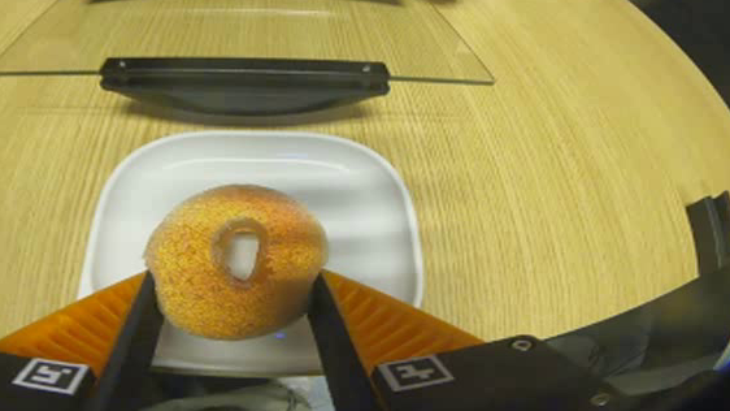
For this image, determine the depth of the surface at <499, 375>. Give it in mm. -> I'd say 83 millimetres.
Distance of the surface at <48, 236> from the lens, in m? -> I'd say 0.152 metres.
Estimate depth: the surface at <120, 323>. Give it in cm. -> Depth: 10.1 centimetres.
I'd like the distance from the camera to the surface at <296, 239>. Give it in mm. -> Roughly 140 millimetres.
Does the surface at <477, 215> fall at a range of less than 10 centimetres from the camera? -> No.
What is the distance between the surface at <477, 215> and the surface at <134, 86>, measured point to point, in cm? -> Looks like 18.8 centimetres.
